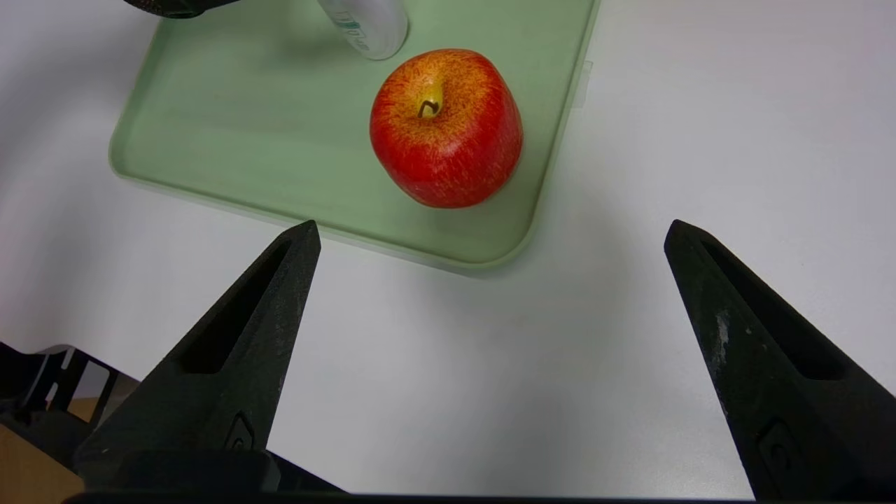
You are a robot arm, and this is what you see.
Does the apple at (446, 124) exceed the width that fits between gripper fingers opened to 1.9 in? Yes.
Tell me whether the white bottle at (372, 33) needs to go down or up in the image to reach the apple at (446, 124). down
